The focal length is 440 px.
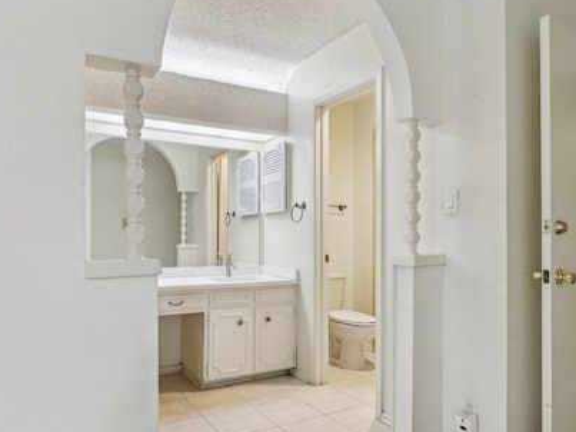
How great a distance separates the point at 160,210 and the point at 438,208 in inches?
80.1

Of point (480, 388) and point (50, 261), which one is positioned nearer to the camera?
point (50, 261)

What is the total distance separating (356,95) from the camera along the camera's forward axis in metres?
3.01

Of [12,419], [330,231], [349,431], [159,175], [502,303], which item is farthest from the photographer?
[330,231]

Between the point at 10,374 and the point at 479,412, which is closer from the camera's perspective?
the point at 10,374

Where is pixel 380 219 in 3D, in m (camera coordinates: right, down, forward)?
(0.53, 0.03, 2.61)

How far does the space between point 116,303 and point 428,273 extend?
1431 millimetres

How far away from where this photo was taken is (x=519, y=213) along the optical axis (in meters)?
2.00

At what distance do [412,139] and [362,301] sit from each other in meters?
2.52

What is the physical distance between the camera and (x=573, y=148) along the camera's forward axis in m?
2.01

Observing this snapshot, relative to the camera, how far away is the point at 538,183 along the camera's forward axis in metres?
2.09

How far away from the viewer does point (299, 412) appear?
2.63 meters

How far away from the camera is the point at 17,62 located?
4.02 ft

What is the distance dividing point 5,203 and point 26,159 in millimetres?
141

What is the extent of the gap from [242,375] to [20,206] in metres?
2.30

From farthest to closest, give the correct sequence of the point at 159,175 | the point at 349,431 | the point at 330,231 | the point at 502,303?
the point at 330,231, the point at 159,175, the point at 349,431, the point at 502,303

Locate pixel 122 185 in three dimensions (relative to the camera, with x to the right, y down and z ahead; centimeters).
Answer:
(-123, -22, 318)

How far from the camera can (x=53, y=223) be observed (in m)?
1.26

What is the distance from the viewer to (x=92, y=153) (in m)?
3.02

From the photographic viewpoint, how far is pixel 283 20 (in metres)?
2.76

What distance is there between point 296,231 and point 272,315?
0.66m

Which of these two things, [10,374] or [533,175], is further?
[533,175]

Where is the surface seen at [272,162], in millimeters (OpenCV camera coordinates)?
(-136, -427, 3584)
